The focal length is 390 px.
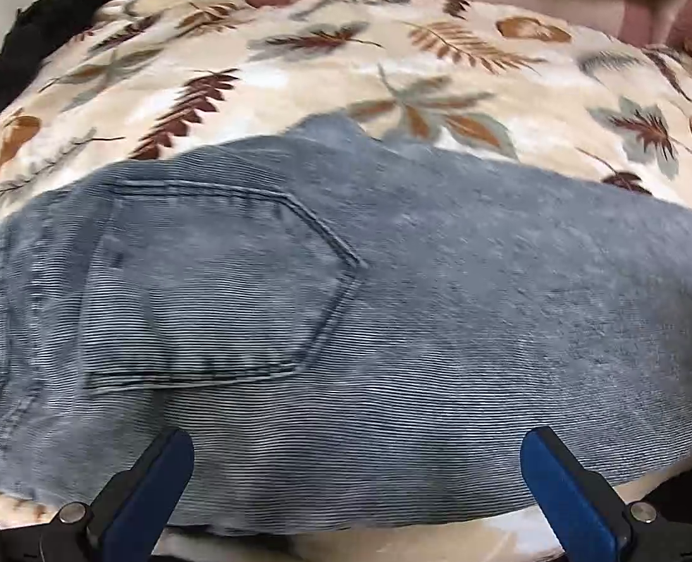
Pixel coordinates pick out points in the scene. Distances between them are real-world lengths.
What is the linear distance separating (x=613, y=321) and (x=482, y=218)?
0.091 metres

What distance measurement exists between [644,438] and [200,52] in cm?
54.9

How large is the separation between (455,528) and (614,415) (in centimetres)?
9.4

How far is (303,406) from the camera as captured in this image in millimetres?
149

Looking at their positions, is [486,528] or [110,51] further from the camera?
[110,51]

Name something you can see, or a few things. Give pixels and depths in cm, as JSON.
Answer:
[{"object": "fluffy leaf blanket", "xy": [482, 73], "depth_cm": 34.4}]

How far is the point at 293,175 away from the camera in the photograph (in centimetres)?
20.7

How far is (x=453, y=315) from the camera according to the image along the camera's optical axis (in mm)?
172

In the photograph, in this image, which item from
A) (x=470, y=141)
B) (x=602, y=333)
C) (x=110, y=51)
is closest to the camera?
(x=602, y=333)

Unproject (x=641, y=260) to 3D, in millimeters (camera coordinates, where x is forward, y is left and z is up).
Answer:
(188, -180, 17)

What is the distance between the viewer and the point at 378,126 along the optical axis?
0.285m

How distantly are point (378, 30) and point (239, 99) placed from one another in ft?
0.722

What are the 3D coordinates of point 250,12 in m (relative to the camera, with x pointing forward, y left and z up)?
(0.500, 0.152, 0.434)

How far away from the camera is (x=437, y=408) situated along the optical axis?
151 mm

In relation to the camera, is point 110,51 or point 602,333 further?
point 110,51

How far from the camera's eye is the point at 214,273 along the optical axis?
0.570 feet

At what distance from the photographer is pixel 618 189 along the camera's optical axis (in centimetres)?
22.3

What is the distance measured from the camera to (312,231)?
0.192 metres
